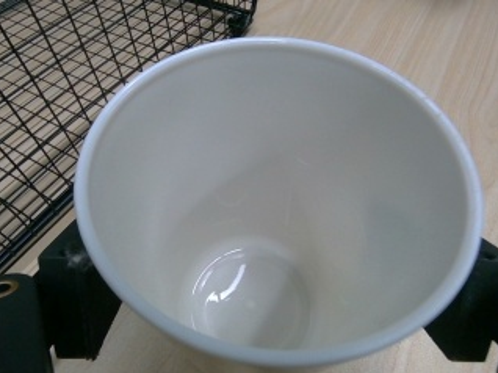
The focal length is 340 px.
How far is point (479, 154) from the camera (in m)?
0.19
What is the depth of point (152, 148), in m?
0.07
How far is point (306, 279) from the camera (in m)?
0.13
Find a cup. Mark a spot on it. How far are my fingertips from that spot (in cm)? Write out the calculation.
Where the fingertips would meet: pixel (254, 210), depth ≈ 11.4 cm
Cup: pixel (277, 204), depth ≈ 11.2 cm
Ahead = object depth - fingertip depth = 11.2 - 11.4 = -0.2 cm
Right of the fingertips ≈ 0.8 cm
Down from the fingertips ≈ -0.2 cm
Straight-line distance = √(ahead² + right² + down²) = √((-0.2)² + 0.8² + (-0.2)²) = 0.8 cm
